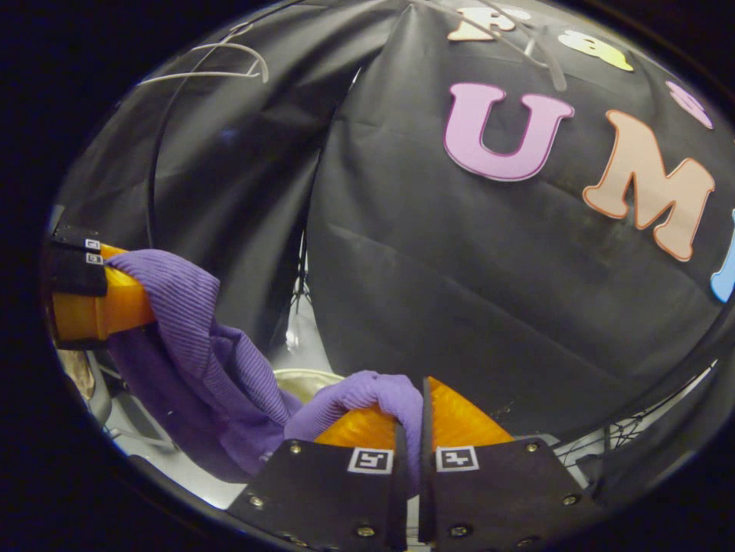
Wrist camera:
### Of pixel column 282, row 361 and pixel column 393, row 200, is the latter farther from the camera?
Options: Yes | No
No

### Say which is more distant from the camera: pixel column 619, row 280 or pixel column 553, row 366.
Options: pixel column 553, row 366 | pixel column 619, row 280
pixel column 553, row 366

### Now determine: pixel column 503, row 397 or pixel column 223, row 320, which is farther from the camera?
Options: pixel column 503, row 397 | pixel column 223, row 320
pixel column 223, row 320

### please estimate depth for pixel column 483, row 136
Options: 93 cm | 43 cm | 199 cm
43 cm

